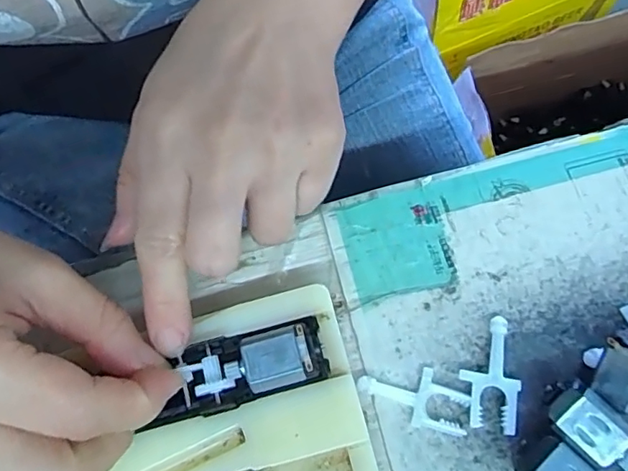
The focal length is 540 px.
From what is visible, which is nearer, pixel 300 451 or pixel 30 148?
pixel 300 451

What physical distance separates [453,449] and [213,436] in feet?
0.28

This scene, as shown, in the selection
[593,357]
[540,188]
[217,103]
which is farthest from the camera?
[540,188]

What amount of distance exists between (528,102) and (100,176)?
601 millimetres

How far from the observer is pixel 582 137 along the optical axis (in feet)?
0.74

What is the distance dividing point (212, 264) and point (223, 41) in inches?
3.00

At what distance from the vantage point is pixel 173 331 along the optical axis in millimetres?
185

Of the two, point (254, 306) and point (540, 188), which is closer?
point (254, 306)

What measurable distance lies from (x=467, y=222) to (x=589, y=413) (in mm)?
82

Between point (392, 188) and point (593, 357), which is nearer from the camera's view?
point (593, 357)

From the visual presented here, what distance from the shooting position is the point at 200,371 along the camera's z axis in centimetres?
19.0

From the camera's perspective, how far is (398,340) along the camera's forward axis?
0.686 feet

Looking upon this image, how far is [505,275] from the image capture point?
213 millimetres

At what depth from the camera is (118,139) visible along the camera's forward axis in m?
0.29

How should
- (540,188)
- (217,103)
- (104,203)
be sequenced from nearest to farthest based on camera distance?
1. (217,103)
2. (540,188)
3. (104,203)

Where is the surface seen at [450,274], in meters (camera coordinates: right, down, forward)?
(0.055, 0.016, 0.215)

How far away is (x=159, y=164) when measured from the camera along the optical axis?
0.17 m

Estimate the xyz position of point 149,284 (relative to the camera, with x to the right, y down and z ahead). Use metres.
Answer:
(-0.055, 0.017, 0.181)

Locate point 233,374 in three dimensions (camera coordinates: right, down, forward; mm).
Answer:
(-28, 49, 188)

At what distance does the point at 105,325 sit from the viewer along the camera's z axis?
0.569 ft

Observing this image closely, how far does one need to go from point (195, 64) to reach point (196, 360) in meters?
0.10

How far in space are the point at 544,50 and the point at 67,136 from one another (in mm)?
506

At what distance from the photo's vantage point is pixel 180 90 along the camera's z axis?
0.17 m
